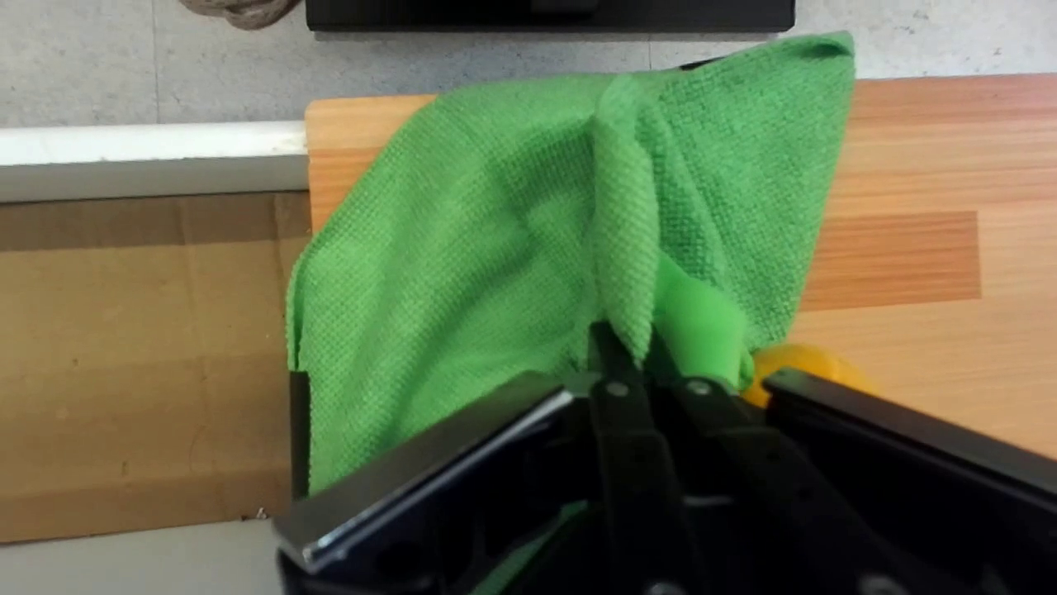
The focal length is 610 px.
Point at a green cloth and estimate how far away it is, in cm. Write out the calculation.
Location: (571, 201)
Edges: (288, 316), (832, 178)
Apparent size = sqrt((832 - 288)^2 + (316 - 178)^2) = 561 px
Actual size: about 17.7 cm
Distance = focal length * actual size / apparent size = 610 * 17.7 / 561 = 19.2 cm
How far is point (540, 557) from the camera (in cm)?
8.6
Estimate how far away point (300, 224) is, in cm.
28.3
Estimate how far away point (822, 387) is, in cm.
12.8
